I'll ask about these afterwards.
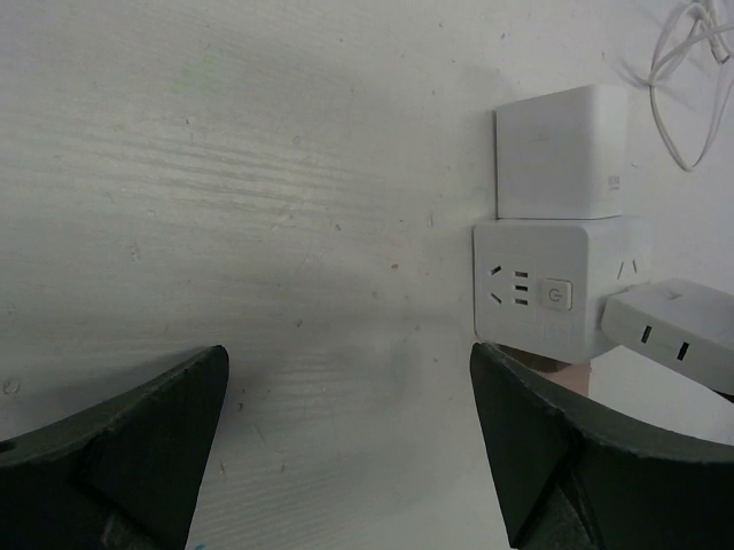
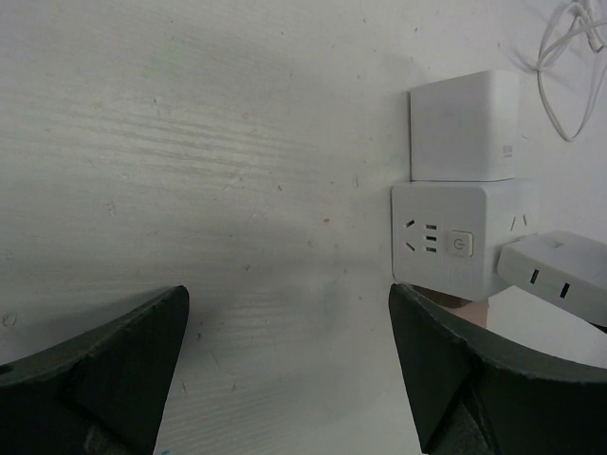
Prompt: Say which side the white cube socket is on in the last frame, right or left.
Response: Right.

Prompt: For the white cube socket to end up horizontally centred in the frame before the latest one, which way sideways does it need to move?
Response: Left.

